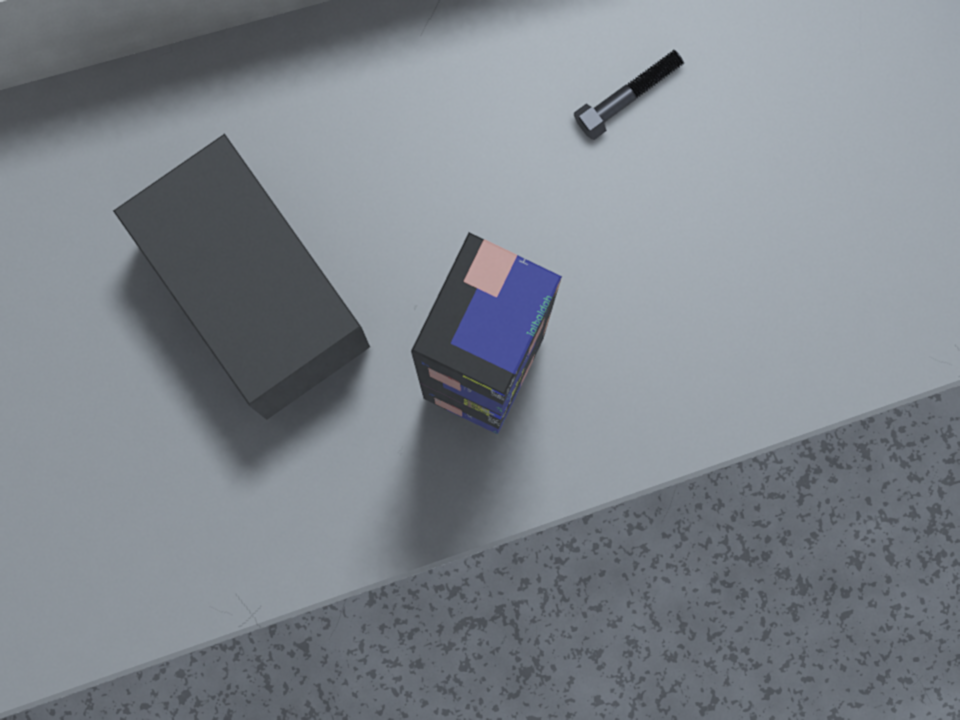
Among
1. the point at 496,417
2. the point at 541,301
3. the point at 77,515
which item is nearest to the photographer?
the point at 541,301

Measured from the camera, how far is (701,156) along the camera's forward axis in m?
0.956

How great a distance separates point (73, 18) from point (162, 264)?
10.2 centimetres

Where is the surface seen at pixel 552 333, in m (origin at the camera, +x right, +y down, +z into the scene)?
(0.030, -0.011, 0.949)

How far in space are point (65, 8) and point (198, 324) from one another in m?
0.129

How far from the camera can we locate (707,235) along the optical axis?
0.953 m

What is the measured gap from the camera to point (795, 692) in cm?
179.6

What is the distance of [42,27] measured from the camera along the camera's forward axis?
88.5cm

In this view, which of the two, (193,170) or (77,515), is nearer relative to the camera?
(193,170)

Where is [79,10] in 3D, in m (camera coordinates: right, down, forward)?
(-0.152, -0.133, 0.877)

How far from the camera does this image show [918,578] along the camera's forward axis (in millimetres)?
1805

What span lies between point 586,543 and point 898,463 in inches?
9.98

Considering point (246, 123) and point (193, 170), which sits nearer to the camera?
point (193, 170)

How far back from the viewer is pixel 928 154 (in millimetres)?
956

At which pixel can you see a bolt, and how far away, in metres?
(625, 96), 0.948 metres

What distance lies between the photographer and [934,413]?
5.963ft

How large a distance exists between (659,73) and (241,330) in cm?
21.1

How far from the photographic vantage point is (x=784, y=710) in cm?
179.5
